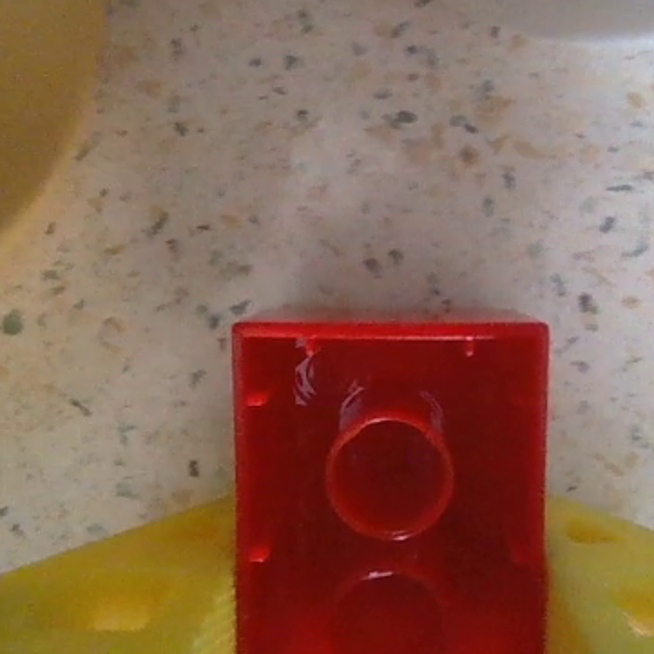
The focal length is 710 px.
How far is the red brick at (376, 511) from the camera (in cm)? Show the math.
Physical size: about 3.2 cm
Opposite edges: (238, 511), (542, 511)
Size in the image = 542 - 238 = 304 px
Distance from the camera = focal length * physical size / size in the image = 710 * 3.2 / 304 = 7.5 cm
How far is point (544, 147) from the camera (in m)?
0.092
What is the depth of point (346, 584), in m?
0.076
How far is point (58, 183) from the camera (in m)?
0.094
